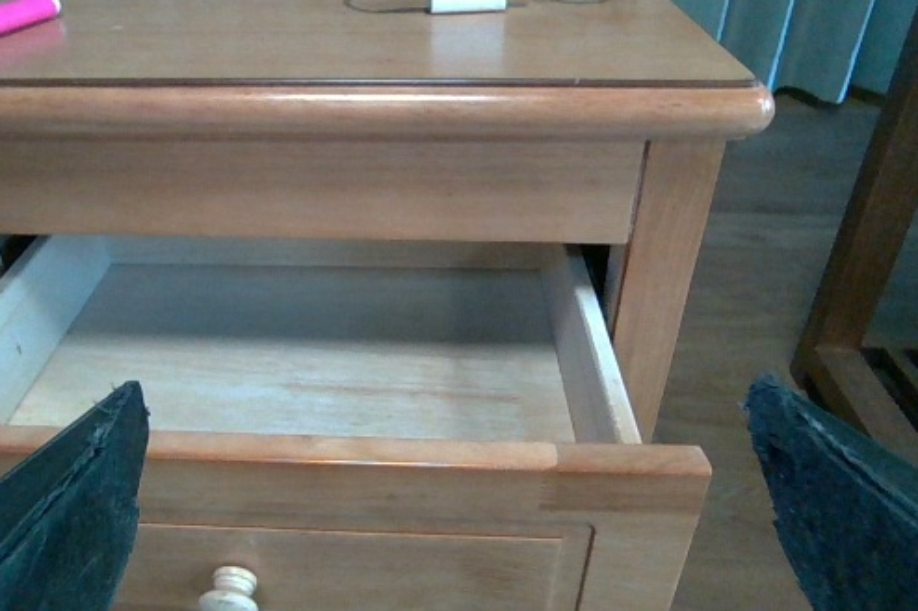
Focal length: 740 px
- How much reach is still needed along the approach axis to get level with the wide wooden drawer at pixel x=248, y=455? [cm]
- Estimated 12.6 cm.
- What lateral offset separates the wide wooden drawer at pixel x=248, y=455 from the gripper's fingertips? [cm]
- Just about 5.7 cm to the left.
